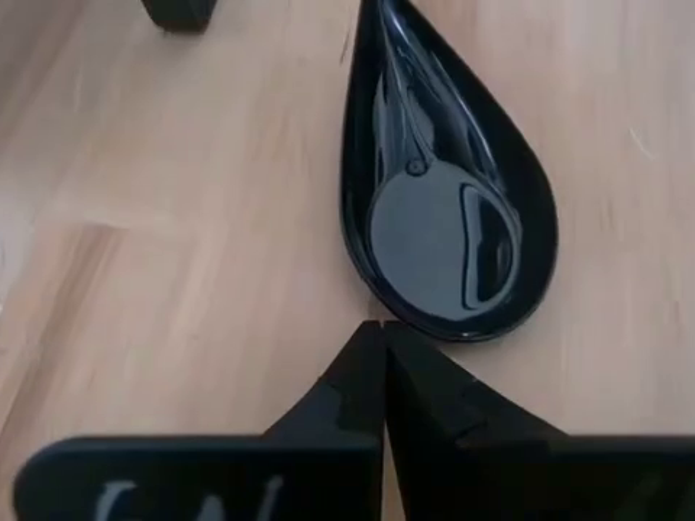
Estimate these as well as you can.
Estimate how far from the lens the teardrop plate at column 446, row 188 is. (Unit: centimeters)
Somewhere near 11.5 cm.
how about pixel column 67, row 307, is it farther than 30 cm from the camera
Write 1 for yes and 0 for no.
0
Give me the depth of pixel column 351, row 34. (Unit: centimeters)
Its depth is about 15.2 cm.
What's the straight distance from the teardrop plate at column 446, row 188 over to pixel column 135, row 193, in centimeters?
Close to 8.6 cm.
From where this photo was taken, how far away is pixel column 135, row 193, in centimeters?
Its depth is about 13.2 cm.
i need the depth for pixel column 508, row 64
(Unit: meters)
Estimated at 0.146 m.
